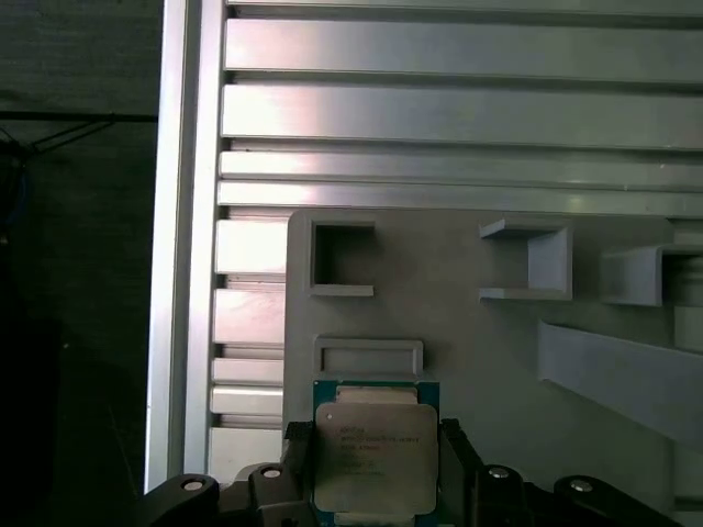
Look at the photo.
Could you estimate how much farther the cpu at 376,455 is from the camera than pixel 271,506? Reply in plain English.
5.6 centimetres.

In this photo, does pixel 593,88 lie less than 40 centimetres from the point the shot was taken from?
yes

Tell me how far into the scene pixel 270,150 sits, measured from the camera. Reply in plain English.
The depth is 25.6 centimetres.

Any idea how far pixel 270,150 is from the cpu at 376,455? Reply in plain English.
Approximately 17.9 centimetres.

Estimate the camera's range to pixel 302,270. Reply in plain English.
Its depth is about 24.4 centimetres.

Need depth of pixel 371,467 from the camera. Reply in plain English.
It's 15.0 centimetres away.

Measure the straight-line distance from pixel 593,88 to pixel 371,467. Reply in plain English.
Estimated: 24.5 centimetres.

